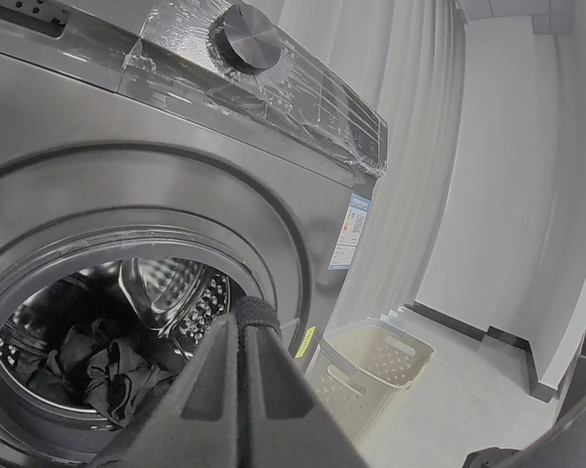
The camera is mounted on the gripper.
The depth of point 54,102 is 106 millimetres.
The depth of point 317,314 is 413 millimetres.
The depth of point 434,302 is 2339 millimetres.
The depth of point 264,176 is 248 millimetres.
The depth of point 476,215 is 2104 millimetres.
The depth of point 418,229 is 1913 millimetres.
